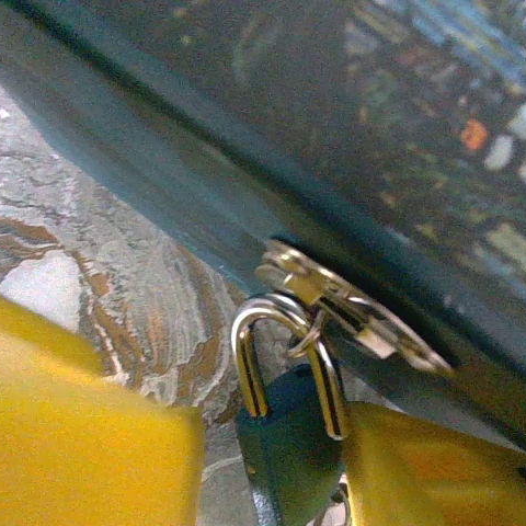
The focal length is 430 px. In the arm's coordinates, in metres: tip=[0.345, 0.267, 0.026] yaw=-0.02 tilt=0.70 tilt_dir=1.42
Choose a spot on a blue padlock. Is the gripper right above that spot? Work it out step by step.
Blue padlock: pixel (283, 437)
Where the gripper would land: (273, 425)
Offset right in the picture ≈ 0.000 m
Offset up in the picture ≈ -0.001 m
Picture right, in the arm's axes = (cos(yaw), sin(yaw)) = (cos(-0.02), sin(-0.02)) = (1.000, -0.020)
Picture up, in the arm's axes = (-sin(yaw), cos(yaw)) = (0.020, 1.000)
Move = offset right × picture right + offset up × picture up = 0.000 × (1.000, -0.020) + (-0.001) × (0.020, 1.000) = (0.000, -0.001) m
Target = tip + move = (0.345, 0.267) + (0.000, -0.001) = (0.345, 0.266) m
Distance to move = √(0.000² + (-0.001)²) = 0.001 m
Lined up (within 0.02 m)? 0.001 < 0.02, so yes
